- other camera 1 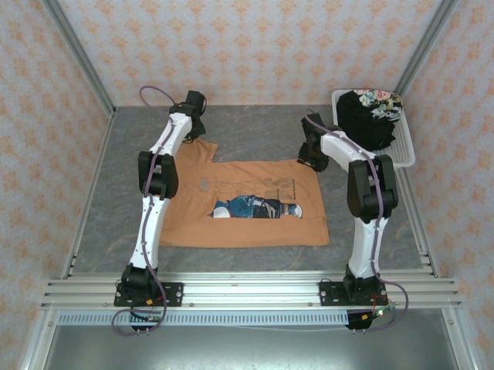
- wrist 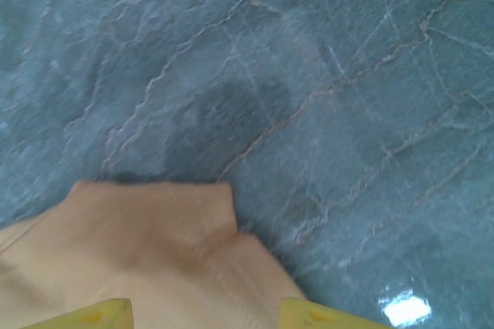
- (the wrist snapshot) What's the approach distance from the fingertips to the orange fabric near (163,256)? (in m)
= 0.027
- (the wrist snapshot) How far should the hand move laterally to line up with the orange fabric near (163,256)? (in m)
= 0.014 to the left
